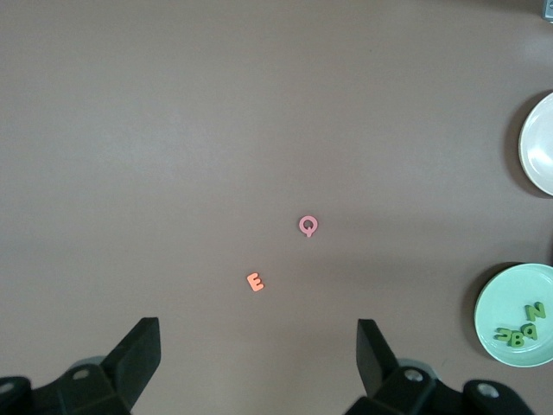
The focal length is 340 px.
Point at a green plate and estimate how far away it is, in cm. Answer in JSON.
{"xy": [524, 284], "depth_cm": 63.2}
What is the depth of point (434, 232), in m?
0.623
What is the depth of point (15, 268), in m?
0.615
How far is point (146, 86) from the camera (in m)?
0.589
